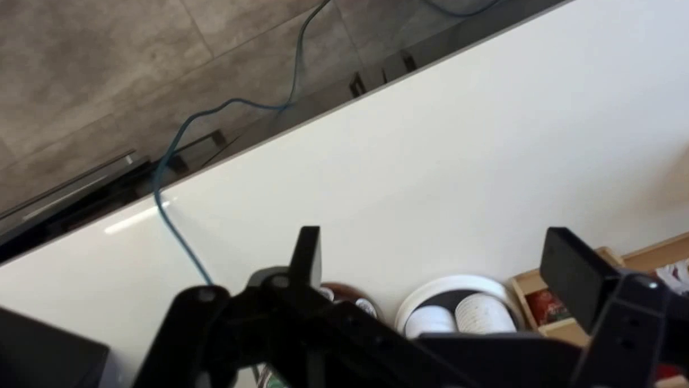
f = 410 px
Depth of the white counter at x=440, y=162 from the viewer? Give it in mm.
Roughly 629 millimeters.

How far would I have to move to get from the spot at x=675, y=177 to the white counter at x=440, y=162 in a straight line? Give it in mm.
Roughly 350 millimeters.

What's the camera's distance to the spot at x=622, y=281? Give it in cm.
Roughly 11.6 centimeters.

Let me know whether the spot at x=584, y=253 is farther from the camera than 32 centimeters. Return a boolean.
False

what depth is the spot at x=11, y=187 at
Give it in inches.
It's roughly 69.9 inches from the lens.

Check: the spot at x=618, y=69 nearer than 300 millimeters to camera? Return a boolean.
False

